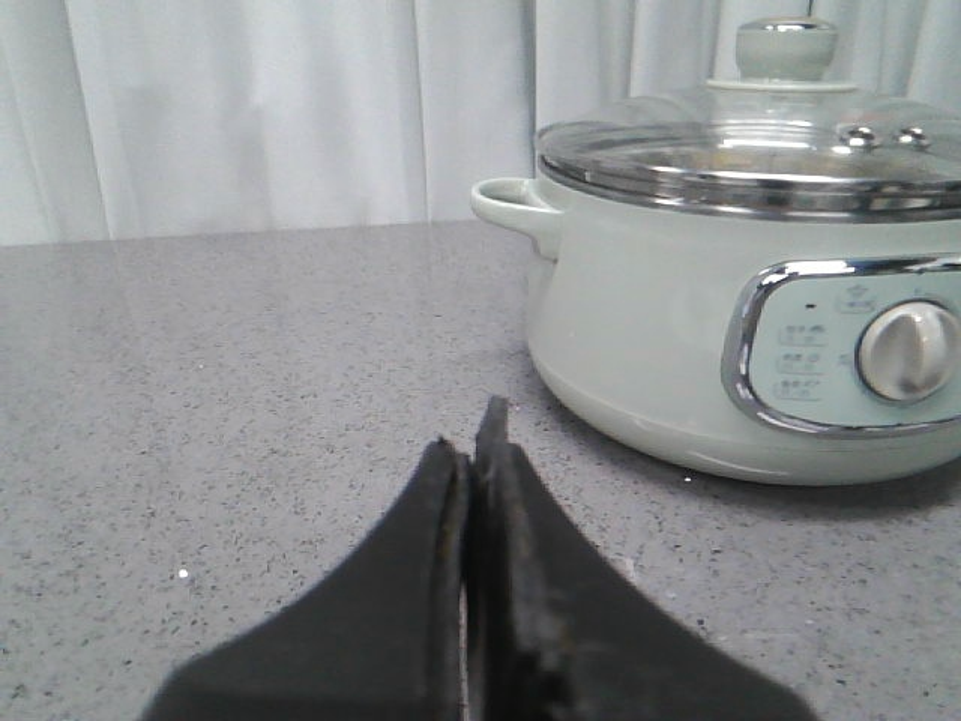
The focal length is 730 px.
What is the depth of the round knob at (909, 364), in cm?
28.8
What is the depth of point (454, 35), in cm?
70.3
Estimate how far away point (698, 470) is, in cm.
33.4
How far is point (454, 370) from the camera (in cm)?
45.7
